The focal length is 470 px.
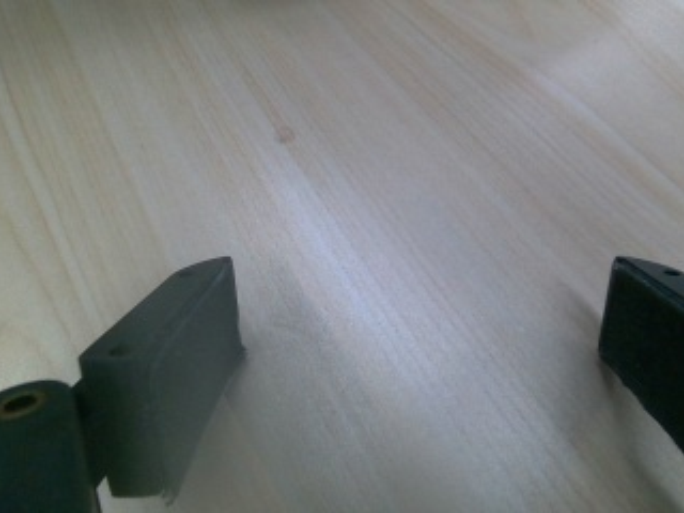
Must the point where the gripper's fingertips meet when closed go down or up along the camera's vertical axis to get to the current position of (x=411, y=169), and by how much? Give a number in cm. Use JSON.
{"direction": "up", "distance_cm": 3.0}

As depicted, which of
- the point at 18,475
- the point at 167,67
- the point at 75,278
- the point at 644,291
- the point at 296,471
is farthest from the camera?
the point at 167,67

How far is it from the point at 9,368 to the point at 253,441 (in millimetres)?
57

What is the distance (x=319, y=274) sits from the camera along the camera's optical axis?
0.11 meters

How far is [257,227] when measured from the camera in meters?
0.12

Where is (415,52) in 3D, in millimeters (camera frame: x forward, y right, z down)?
(148, 24, -66)

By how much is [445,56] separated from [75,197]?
0.12 metres

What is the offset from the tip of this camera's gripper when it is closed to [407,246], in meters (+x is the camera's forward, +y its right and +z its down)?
(0.001, -0.002, -0.009)

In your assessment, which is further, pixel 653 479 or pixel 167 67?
pixel 167 67

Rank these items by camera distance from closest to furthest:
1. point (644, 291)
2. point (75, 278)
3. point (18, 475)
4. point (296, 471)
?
1. point (18, 475)
2. point (644, 291)
3. point (296, 471)
4. point (75, 278)

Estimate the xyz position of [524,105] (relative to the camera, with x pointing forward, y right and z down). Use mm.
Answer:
(133, 54, -44)

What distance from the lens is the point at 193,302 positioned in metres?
0.07

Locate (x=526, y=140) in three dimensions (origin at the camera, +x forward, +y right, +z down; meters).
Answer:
(0.126, 0.052, -0.033)

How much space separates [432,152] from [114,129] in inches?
3.64

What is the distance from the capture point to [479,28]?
15.1 cm

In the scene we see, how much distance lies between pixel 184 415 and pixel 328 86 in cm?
10.6

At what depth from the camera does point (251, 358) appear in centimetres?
10.3

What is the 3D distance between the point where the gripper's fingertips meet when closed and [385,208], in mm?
21

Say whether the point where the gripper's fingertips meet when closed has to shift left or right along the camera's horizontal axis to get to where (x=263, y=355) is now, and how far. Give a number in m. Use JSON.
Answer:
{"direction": "left", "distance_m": 0.034}

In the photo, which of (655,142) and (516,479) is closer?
(516,479)

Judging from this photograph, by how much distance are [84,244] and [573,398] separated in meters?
0.12

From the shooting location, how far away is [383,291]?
108 millimetres

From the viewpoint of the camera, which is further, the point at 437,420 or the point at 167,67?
the point at 167,67

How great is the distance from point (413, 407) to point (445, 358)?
0.041 feet

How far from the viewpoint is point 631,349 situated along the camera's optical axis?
75 mm

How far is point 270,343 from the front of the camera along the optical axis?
0.341 feet

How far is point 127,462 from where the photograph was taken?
62 millimetres
